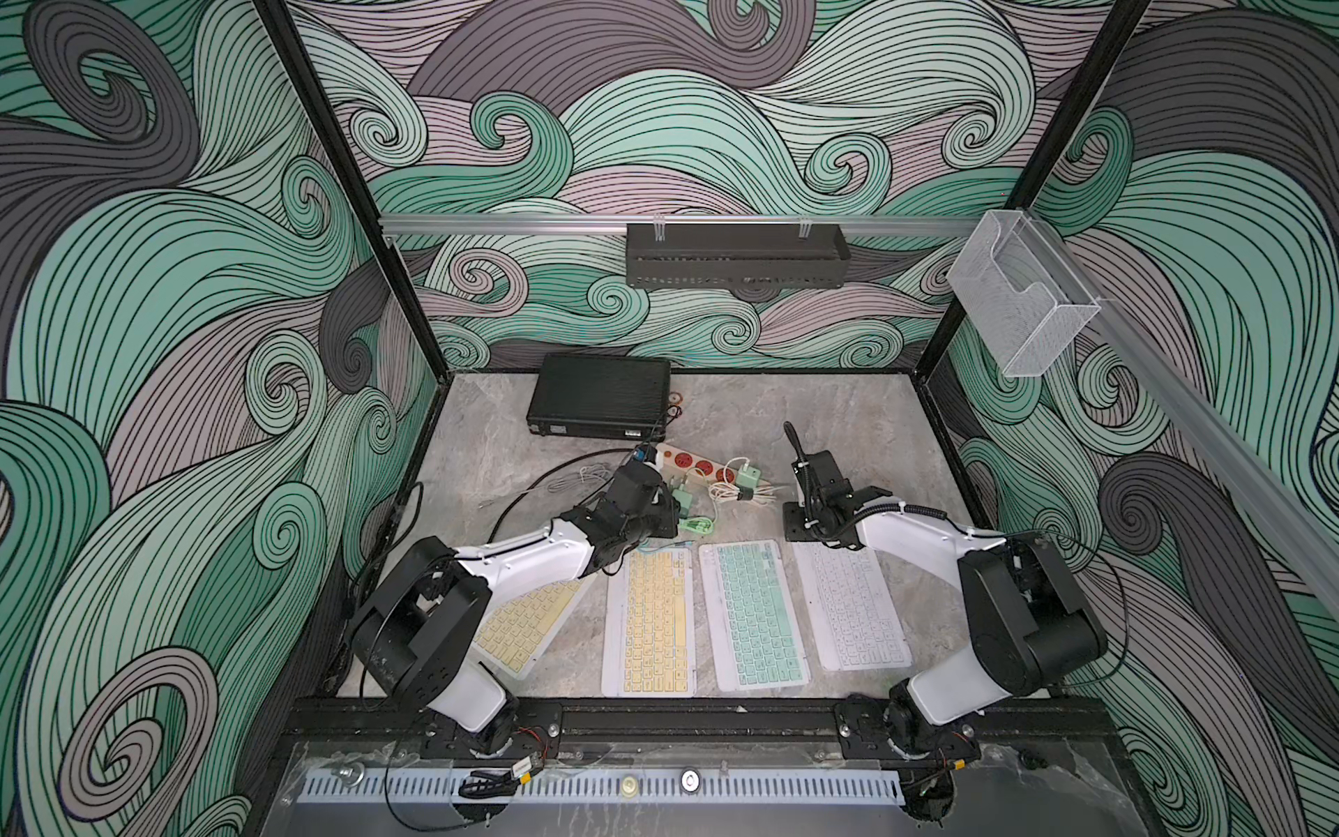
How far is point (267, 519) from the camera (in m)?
0.73
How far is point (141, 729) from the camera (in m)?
0.55
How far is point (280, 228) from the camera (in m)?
0.75
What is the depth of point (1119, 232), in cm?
74.8
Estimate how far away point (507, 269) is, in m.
1.07
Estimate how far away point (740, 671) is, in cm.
80.6
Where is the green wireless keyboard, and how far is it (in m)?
(758, 639), 0.832 m
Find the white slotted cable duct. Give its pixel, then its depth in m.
(312, 787), 0.709 m
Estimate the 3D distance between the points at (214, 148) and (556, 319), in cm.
63.6
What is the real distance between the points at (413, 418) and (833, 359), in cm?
100.9
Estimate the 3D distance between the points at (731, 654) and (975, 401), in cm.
74.8
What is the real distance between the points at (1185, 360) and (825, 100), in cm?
62.8
